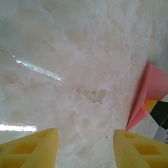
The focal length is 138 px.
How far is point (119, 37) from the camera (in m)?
0.227
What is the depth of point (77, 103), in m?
0.210
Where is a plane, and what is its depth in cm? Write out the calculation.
Location: (155, 85)
Opposite edges: (128, 117), (162, 72)
Size in the image = sqrt((162 - 128)^2 + (117 - 72)^2) = 56 px
Real size: about 15.1 cm
Distance from the camera = focal length * real size / size in the image = 138 * 15.1 / 56 = 37.2 cm
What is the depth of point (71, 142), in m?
0.231
